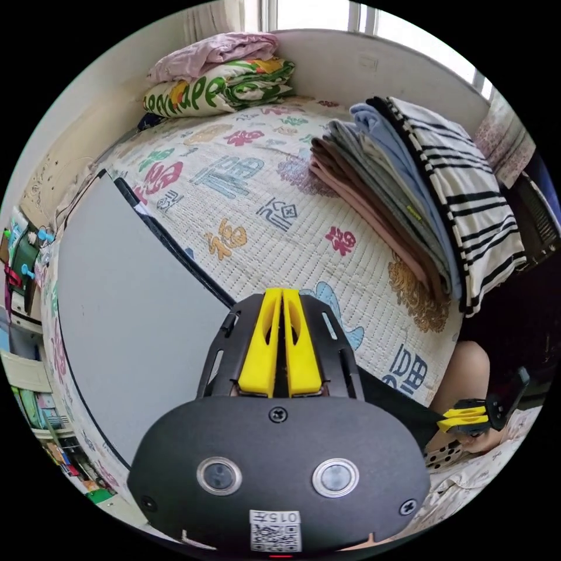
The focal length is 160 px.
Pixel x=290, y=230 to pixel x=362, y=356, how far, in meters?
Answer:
0.321 m
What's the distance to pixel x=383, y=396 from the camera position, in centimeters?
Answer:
26.5 cm
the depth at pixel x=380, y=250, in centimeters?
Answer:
36.4 cm
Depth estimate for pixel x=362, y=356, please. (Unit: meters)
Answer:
0.296 m
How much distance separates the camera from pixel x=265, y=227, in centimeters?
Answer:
37.8 cm
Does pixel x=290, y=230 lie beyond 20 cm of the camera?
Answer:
yes
